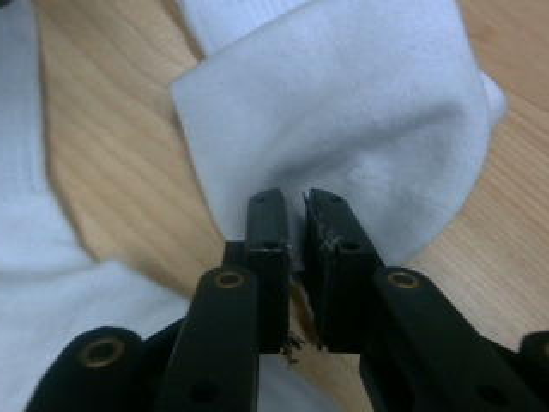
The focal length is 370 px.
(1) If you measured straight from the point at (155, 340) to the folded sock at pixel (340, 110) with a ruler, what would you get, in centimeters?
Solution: 6.3 centimeters
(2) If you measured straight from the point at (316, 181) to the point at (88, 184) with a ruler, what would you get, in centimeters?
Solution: 7.0 centimeters
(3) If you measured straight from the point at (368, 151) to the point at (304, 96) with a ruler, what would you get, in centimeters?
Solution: 2.0 centimeters
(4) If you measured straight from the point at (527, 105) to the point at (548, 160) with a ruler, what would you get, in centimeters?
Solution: 2.2 centimeters
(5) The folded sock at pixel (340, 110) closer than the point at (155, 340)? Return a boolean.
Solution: false
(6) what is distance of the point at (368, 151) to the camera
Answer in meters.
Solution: 0.090 meters
